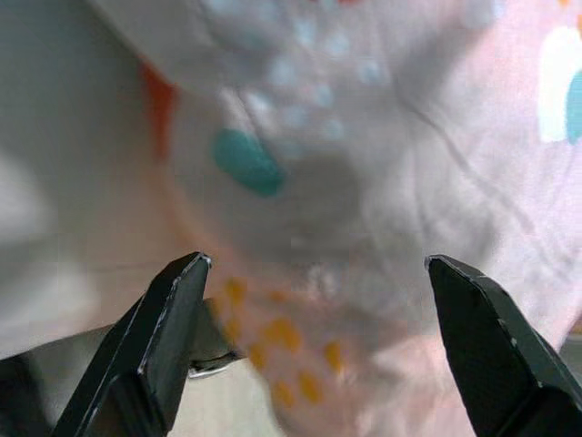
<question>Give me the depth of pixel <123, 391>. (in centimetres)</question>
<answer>6.6cm</answer>
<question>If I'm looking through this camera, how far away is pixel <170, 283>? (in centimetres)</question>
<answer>8.5cm</answer>
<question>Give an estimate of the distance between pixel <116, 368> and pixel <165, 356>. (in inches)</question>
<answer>0.5in</answer>
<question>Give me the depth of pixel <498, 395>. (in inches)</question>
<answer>2.9in</answer>
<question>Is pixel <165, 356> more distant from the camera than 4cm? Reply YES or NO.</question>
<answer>YES</answer>
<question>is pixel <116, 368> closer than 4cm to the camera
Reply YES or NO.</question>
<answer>NO</answer>
